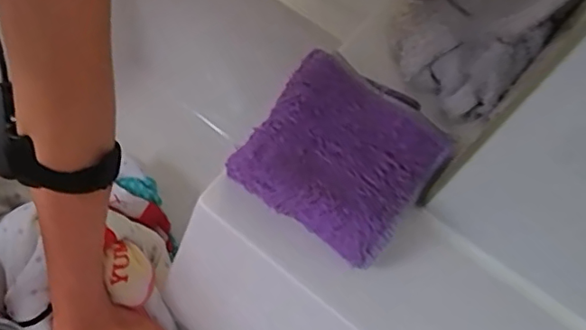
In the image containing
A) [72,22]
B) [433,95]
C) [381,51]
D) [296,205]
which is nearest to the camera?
[72,22]

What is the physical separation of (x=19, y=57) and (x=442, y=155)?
251 millimetres

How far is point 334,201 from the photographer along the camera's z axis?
1.034ft

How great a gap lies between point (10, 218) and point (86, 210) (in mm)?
144

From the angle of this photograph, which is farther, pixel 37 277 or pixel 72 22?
pixel 37 277

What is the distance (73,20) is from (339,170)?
0.543 feet

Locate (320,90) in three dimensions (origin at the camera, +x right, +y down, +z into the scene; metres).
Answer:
(0.014, -0.043, 0.346)

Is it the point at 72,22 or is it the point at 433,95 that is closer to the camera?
the point at 72,22

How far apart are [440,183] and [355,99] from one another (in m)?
0.067

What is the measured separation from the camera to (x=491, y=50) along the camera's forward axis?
35.6 centimetres

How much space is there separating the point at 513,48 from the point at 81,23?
241mm

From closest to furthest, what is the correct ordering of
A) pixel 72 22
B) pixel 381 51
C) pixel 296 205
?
pixel 72 22
pixel 296 205
pixel 381 51

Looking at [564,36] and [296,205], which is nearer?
[296,205]

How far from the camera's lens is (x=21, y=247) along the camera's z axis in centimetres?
44.2

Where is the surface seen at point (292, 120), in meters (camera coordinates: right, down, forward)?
(-0.003, -0.025, 0.331)

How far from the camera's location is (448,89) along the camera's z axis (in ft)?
1.254

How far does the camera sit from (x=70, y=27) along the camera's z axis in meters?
0.286

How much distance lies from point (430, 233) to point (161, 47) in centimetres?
41.6

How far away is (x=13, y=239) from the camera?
44.5cm

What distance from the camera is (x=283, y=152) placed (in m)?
0.324

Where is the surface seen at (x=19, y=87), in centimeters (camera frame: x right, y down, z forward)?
(-16.7, -4.8, 32.6)

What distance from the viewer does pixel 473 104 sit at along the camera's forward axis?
1.224 ft

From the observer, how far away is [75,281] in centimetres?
38.6
